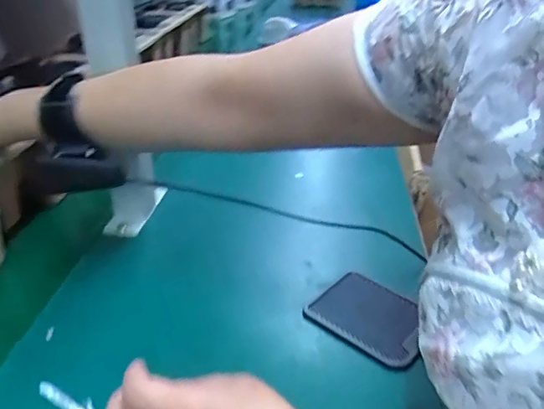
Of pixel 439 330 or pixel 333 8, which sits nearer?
pixel 439 330

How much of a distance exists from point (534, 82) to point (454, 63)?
0.144ft

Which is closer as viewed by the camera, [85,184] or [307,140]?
[307,140]

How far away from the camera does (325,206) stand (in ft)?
2.151

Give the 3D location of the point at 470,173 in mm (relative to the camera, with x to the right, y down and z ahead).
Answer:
(98, -15, 232)

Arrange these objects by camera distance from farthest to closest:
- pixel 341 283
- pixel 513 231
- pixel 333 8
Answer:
1. pixel 333 8
2. pixel 341 283
3. pixel 513 231

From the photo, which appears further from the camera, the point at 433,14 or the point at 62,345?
the point at 62,345

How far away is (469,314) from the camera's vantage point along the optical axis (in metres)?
0.233

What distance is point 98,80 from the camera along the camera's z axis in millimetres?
387

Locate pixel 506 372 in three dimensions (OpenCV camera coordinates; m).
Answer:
(0.099, 0.071, 0.198)

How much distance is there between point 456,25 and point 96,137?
295mm

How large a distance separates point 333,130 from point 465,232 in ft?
0.434

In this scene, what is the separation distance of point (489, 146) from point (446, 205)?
0.055 metres

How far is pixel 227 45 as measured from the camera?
1754 mm

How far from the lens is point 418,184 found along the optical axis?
1.922 feet

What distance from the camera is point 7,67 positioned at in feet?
2.215

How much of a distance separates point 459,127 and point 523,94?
0.100ft

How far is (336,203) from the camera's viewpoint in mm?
656

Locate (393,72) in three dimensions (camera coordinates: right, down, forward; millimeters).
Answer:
(72, -78, 278)

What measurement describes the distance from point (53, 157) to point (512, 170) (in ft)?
1.174

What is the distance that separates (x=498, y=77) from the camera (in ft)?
0.697

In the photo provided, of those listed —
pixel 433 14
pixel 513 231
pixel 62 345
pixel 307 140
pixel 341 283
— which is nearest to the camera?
pixel 513 231

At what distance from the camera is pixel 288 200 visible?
64.0 centimetres
